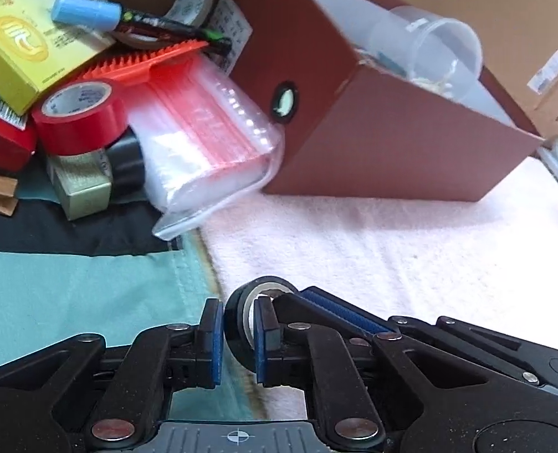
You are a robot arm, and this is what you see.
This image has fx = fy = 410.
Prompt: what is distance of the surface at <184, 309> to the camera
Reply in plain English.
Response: I'd say 18.8 cm.

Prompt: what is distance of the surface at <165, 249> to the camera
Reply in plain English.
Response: I'd say 20.4 cm.

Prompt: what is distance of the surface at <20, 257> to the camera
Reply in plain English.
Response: I'd say 16.4 cm.

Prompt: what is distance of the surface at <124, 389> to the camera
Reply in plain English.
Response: I'd say 7.2 cm.

